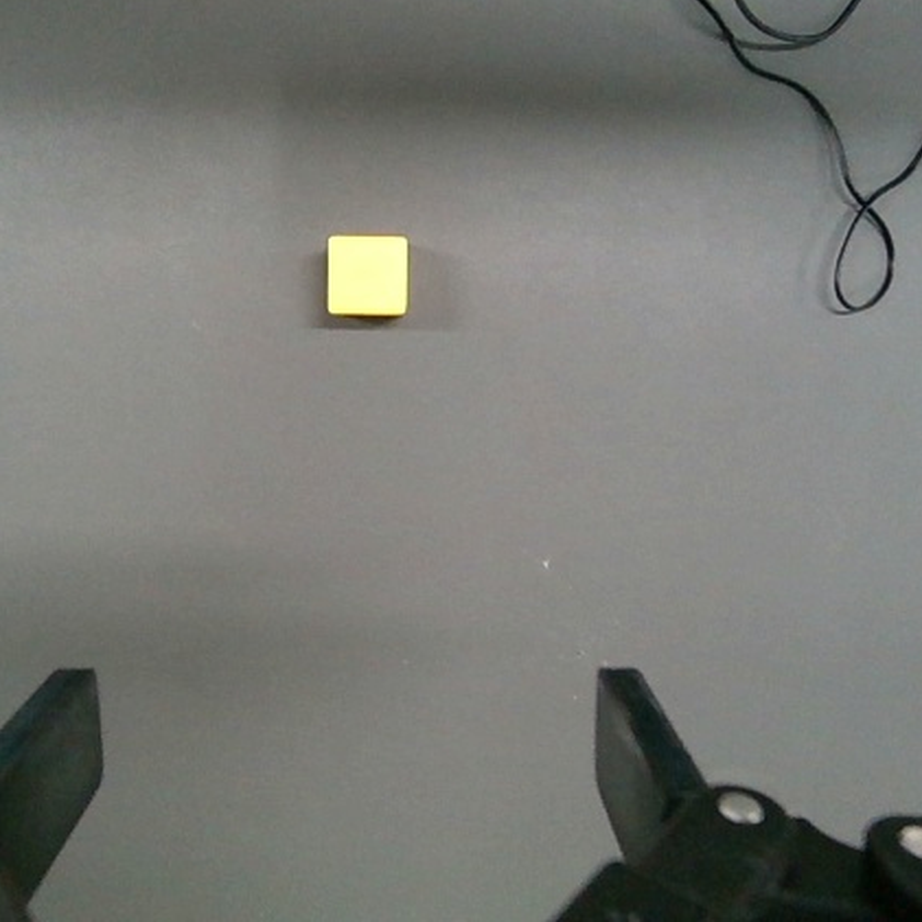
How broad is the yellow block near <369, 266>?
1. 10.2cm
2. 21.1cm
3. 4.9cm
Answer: 3
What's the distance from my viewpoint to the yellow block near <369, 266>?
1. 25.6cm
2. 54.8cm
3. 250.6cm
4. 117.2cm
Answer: 2
